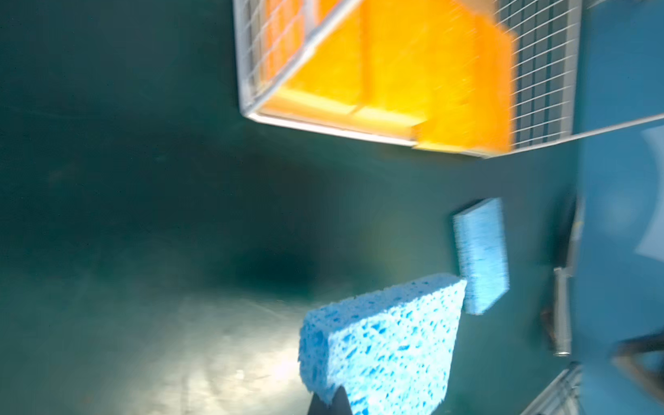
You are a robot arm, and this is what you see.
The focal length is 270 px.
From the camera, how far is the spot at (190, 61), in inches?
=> It's roughly 6 in from the lens.
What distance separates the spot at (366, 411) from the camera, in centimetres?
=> Its depth is about 10 cm.
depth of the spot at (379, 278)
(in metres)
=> About 0.25 m.
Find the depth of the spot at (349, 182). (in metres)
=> Somewhere near 0.23 m.
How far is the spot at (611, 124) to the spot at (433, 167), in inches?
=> It comes to 20 in.
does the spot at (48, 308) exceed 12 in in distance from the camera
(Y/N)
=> N
